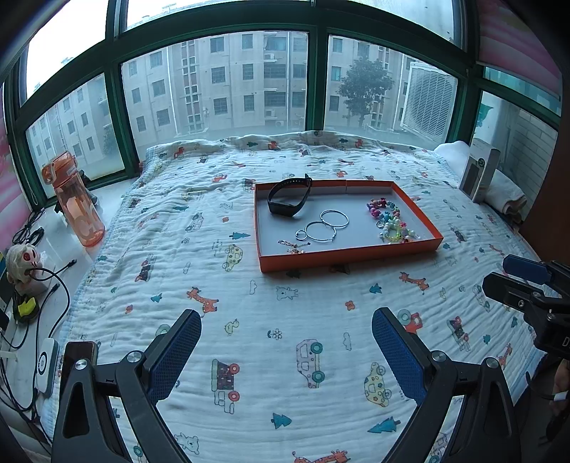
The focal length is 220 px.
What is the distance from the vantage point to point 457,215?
0.396m

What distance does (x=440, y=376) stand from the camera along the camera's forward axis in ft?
0.162

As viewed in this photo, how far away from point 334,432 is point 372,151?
0.702 metres

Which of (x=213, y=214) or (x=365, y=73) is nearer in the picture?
(x=213, y=214)

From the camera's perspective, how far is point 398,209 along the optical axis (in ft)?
1.223

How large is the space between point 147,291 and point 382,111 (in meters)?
0.803

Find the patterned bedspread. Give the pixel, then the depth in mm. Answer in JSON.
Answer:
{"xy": [285, 320], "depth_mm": 236}

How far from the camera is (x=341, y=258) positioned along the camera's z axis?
286mm

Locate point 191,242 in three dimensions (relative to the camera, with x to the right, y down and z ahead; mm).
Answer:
(-151, -9, 328)

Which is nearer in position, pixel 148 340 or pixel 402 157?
pixel 148 340

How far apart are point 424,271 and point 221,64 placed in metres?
0.689

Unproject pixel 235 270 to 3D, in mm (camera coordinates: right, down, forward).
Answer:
(-67, 31, 288)

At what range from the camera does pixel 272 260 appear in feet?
0.887

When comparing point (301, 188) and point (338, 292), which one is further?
point (301, 188)

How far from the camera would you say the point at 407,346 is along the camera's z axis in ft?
0.229

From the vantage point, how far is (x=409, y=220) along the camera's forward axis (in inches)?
14.57

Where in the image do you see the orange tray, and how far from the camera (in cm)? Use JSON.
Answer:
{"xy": [351, 255], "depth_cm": 28.6}

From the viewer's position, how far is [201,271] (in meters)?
0.287

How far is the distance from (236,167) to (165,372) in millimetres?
506
